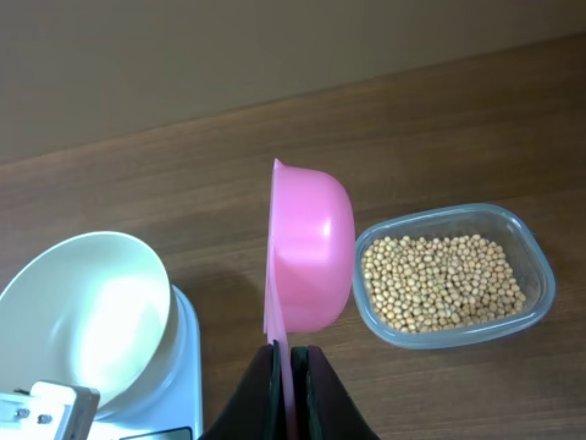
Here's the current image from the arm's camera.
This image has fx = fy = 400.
<question>Point (x=486, y=422) is it farther from camera than point (x=21, y=94)? (yes/no)</question>
<answer>No.</answer>
<question>How far from the camera would you say point (x=435, y=368) is (cm)?</question>
<answer>Looks like 36.6 centimetres.</answer>
<question>How far does the camera sit from point (x=448, y=116) (cm)?</question>
<answer>That's 53.2 centimetres.</answer>
<question>From the camera's viewpoint, is point (x=318, y=20) closer in than point (x=114, y=285)? (yes/no)</question>
<answer>No.</answer>
<question>Depth to point (x=178, y=62), please. (Unit: cm)</question>
<answer>About 52.3 centimetres from the camera.</answer>
<question>Point (x=318, y=20) from point (x=21, y=94), distance (cm)?</question>
<answer>approx 40.6 centimetres</answer>
